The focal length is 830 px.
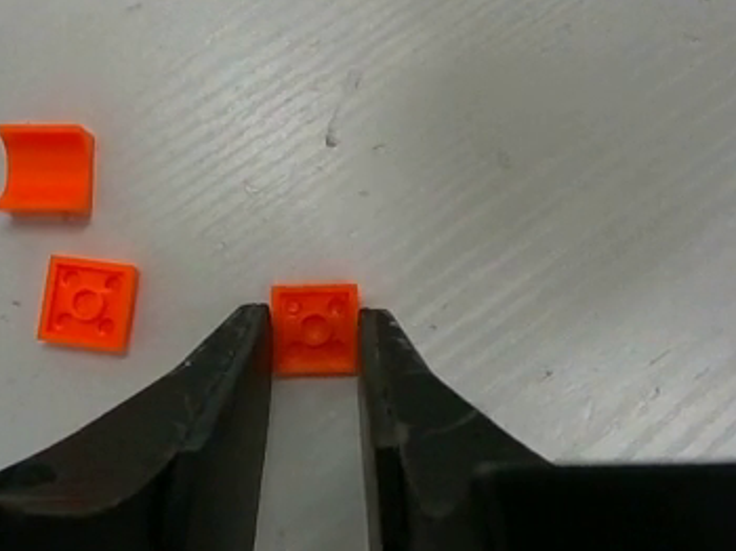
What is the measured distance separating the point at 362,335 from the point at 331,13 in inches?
2.60

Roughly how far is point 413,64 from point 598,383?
70 mm

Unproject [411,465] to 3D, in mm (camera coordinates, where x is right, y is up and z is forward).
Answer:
(4, -18, 78)

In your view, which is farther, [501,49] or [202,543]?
[501,49]

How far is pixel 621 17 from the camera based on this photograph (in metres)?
0.160

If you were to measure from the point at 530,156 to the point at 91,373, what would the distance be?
93 millimetres

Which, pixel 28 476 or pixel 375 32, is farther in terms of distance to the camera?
pixel 375 32

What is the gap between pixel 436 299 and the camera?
0.512 ft

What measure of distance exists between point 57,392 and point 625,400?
0.348 ft

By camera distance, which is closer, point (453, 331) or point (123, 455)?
point (123, 455)

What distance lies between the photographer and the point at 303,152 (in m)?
0.157

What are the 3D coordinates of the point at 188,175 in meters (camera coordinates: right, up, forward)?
(-0.035, 0.019, 0.157)

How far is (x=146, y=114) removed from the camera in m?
0.158

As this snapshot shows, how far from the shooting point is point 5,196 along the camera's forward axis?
14.9cm

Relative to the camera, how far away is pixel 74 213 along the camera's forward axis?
154mm

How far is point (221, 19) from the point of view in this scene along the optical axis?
15.9 cm

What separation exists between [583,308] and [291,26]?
0.078 metres

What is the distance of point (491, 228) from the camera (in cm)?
15.7

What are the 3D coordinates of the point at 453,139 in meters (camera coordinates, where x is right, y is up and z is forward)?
(0.016, 0.026, 0.158)

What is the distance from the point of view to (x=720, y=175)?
0.519 feet
